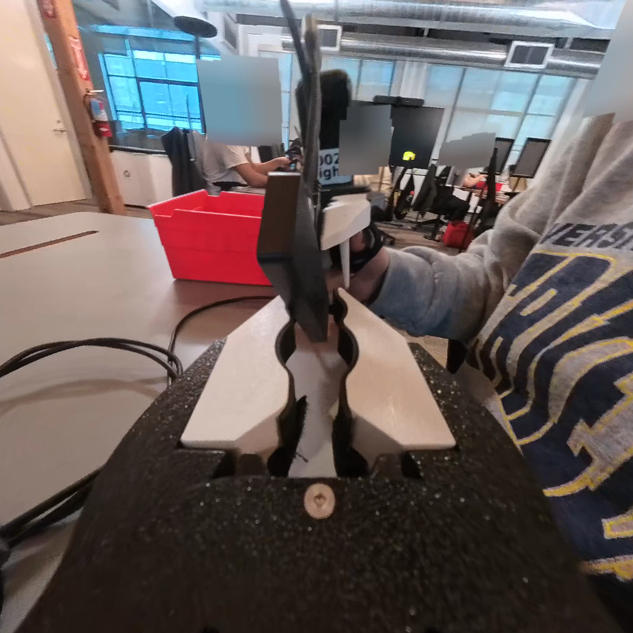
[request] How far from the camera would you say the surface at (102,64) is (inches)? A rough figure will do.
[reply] The depth is 161 inches.
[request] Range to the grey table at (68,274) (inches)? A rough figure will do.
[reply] The camera is 15 inches from the grey table at (68,274).
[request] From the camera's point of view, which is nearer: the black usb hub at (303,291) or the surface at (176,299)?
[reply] That's the black usb hub at (303,291).
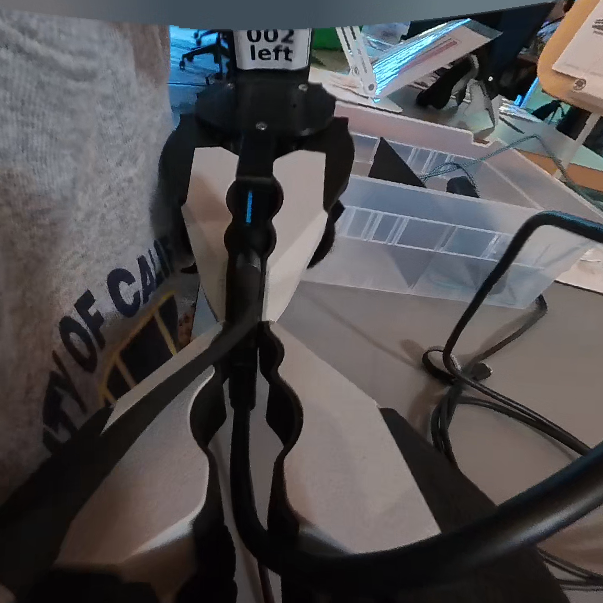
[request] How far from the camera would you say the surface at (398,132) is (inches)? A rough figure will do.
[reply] The depth is 21 inches.
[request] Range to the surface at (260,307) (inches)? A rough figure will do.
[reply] The camera is 6 inches from the surface at (260,307).
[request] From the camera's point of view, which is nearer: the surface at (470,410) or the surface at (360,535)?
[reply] That's the surface at (360,535).
